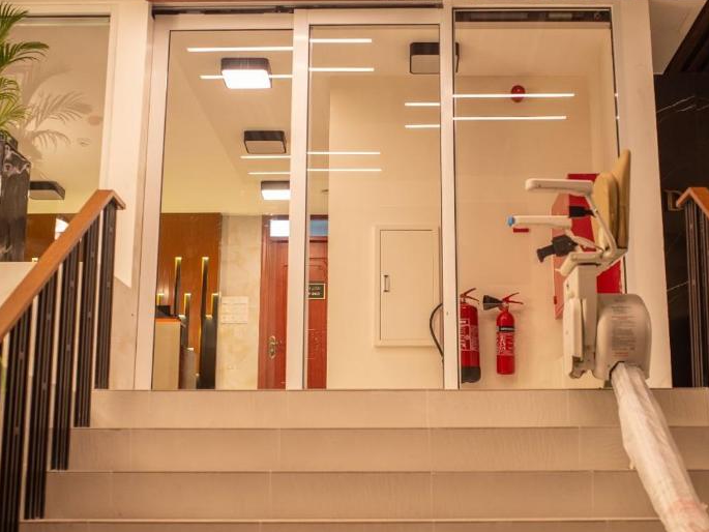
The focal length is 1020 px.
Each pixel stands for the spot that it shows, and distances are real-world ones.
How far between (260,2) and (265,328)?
2402 millimetres

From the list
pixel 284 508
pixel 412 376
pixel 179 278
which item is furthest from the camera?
pixel 179 278

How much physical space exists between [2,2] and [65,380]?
3.36m

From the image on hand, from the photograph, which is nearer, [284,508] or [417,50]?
[284,508]

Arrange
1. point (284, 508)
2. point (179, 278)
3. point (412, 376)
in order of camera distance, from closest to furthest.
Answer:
1. point (284, 508)
2. point (412, 376)
3. point (179, 278)

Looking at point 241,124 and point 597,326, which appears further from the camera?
point 241,124

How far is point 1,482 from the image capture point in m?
3.77

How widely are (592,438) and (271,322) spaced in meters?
3.89

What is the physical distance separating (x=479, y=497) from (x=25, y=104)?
430 centimetres

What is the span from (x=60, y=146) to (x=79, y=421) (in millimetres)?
2573

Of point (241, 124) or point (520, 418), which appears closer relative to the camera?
point (520, 418)

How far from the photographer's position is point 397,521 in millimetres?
3836

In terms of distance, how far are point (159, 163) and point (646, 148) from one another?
319cm

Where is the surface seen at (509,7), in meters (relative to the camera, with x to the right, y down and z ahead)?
(1.06, -1.76, 6.91)

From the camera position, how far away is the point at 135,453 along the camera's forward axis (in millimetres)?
4485

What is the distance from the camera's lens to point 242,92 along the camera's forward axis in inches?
283

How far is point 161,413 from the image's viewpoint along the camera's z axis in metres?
4.88

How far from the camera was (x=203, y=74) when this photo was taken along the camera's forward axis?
7182 mm

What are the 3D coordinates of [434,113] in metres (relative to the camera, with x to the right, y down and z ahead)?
(0.54, -1.03, 6.87)

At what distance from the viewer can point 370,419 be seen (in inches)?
190

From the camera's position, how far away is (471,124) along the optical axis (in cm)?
684

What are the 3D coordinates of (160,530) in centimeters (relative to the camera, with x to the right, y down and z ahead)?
(-73, 100, 388)

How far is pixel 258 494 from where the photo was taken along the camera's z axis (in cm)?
415
